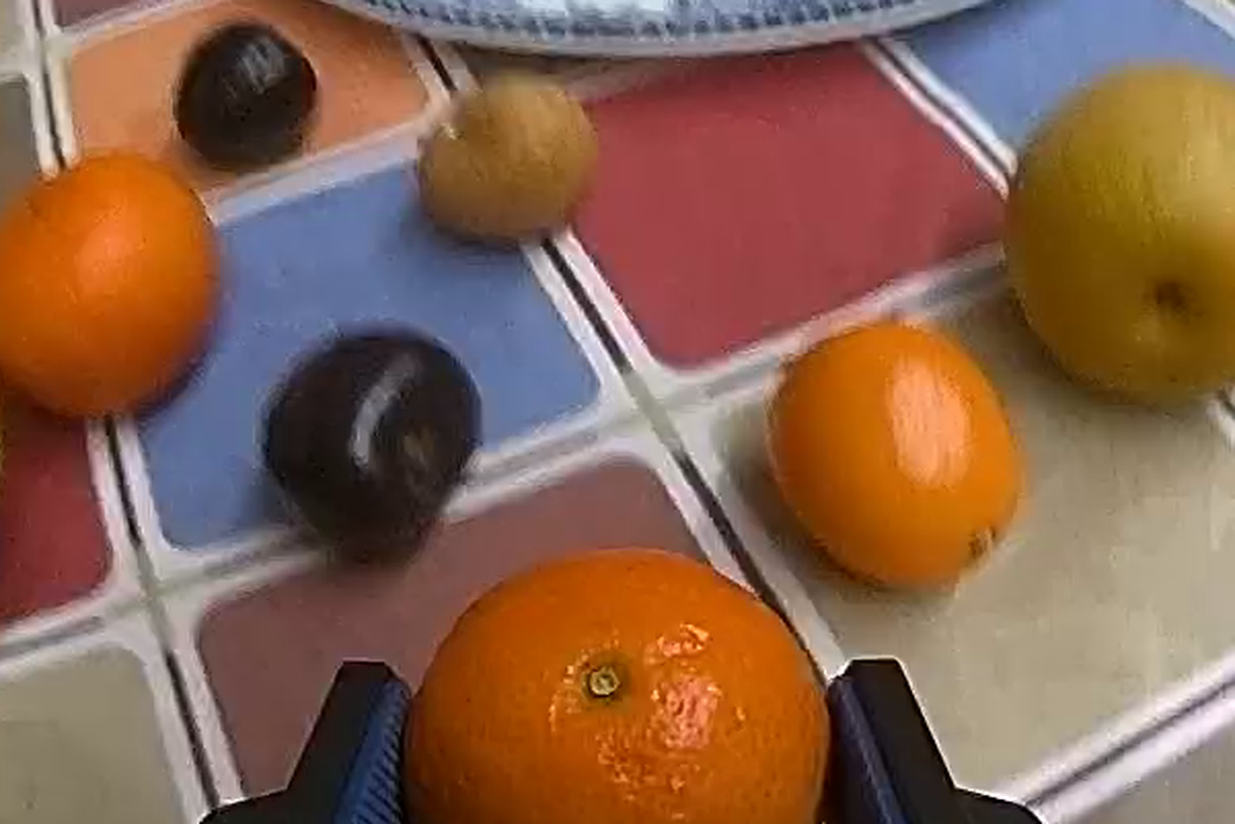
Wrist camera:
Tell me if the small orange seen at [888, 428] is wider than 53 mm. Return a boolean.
False

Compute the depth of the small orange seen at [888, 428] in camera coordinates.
~146 mm

